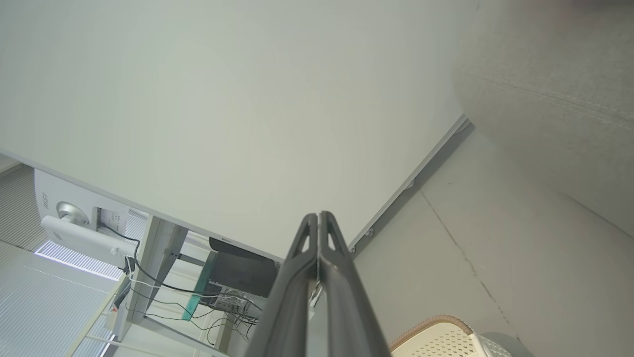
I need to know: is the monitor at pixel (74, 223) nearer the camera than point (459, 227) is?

no

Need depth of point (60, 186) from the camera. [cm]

about 90.1 centimeters

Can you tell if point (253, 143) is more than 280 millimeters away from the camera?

yes

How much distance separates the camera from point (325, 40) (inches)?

about 22.0 inches

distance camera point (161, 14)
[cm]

about 51.0 centimeters

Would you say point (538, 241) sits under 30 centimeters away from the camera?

no

